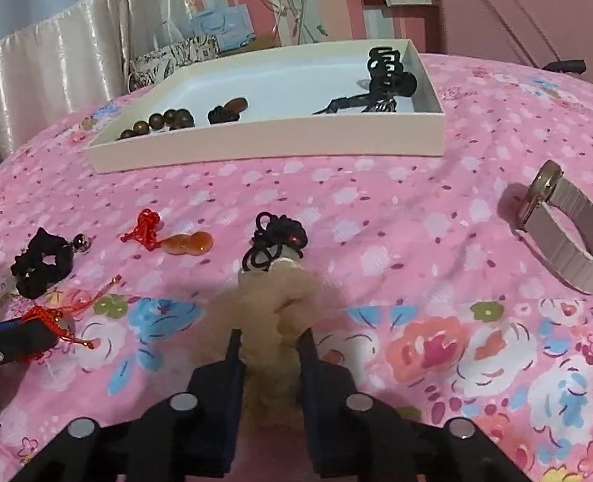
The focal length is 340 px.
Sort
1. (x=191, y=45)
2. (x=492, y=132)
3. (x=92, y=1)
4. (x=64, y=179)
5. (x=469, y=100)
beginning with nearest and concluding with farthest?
(x=492, y=132)
(x=469, y=100)
(x=64, y=179)
(x=92, y=1)
(x=191, y=45)

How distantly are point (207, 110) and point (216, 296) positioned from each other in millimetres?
269

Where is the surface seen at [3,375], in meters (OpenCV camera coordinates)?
(-0.179, 0.083, 0.137)

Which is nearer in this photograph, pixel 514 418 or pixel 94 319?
pixel 514 418

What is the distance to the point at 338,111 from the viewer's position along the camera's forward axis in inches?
11.52

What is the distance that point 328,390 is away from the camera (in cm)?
8.5

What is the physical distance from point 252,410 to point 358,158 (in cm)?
18.6

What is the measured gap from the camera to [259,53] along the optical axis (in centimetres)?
41.0

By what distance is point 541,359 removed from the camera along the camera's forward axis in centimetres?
10.7

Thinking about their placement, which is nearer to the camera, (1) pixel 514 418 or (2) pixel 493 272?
(1) pixel 514 418

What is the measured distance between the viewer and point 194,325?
15.3 centimetres

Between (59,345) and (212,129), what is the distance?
0.187 m

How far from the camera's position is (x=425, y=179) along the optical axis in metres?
0.208

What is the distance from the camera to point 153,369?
0.450ft

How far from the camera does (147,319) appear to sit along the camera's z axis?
0.160 m

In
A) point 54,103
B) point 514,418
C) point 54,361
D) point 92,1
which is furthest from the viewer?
point 54,103

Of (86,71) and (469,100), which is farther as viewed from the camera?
(86,71)

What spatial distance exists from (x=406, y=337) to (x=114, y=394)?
13.3 cm

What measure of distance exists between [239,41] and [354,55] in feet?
2.185

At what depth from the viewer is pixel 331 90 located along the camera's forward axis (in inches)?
13.30

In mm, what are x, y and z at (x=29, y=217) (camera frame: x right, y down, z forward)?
(-280, -27, 276)

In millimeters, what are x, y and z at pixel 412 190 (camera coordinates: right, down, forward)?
(72, -31, 201)

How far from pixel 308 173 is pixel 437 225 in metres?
0.098
